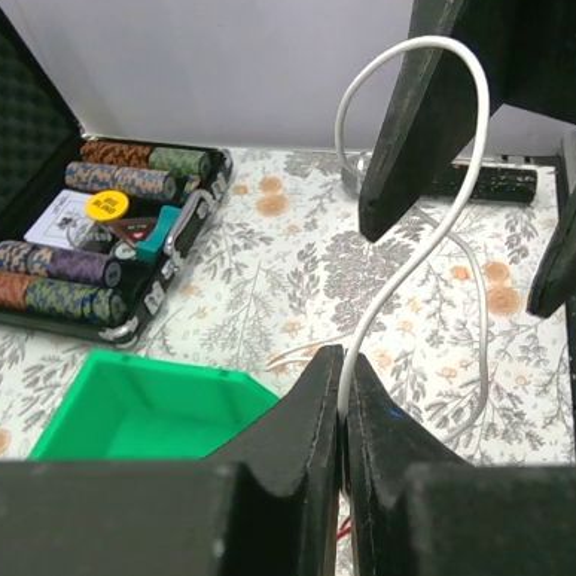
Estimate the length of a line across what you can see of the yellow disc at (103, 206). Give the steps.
Real size ≈ 4.8 cm
Edges: (87, 206), (127, 206)
Size in pixels = 127 - 87 = 40 px
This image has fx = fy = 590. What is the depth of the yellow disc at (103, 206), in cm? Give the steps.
Depth = focal length × real size / size in pixels = 590 × 4.8 / 40 = 70.8 cm
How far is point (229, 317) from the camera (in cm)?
61.6
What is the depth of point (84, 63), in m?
0.82
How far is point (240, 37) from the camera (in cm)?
73.4
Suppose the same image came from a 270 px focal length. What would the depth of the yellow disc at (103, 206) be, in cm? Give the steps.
Depth = focal length × real size / size in pixels = 270 × 4.8 / 40 = 32.4 cm
